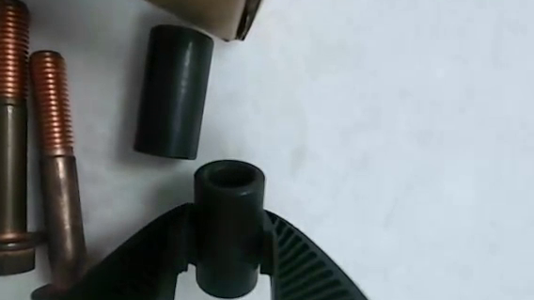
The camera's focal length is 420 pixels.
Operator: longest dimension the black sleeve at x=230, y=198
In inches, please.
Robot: 1.5 inches
